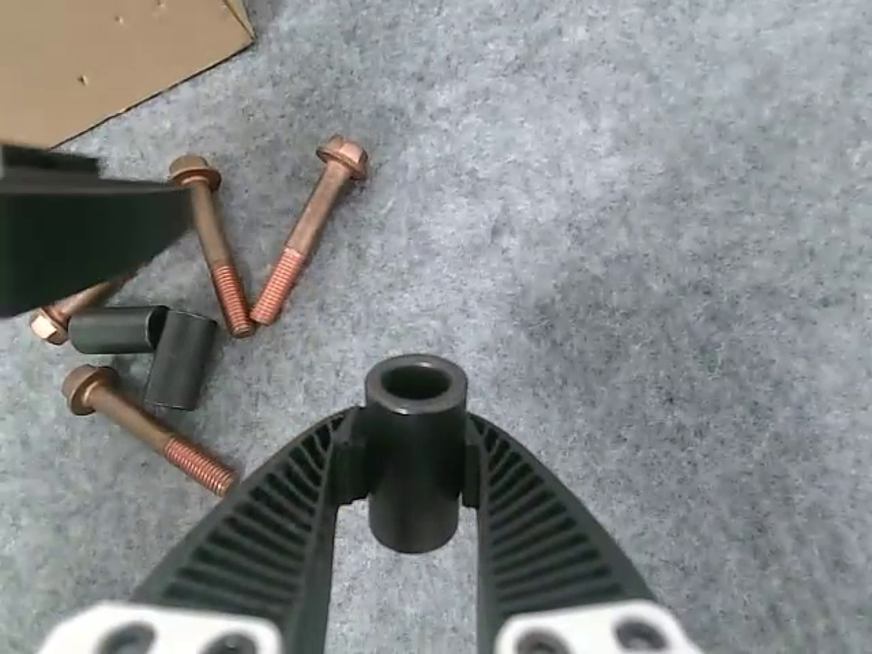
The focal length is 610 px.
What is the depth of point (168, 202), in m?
0.153
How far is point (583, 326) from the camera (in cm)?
21.0
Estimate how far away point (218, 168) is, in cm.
25.4
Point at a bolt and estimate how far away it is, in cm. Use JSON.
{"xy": [344, 157], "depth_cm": 22.6}
